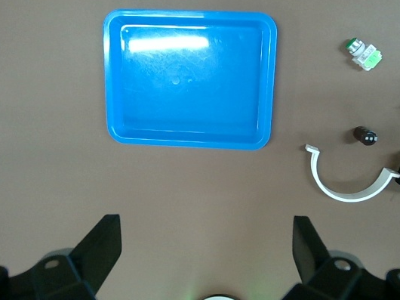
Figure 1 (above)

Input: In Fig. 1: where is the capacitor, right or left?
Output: right
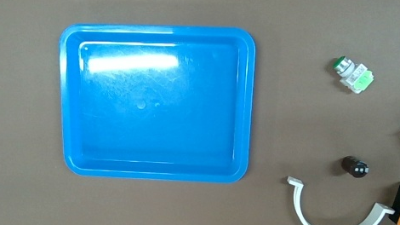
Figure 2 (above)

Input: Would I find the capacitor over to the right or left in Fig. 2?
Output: right
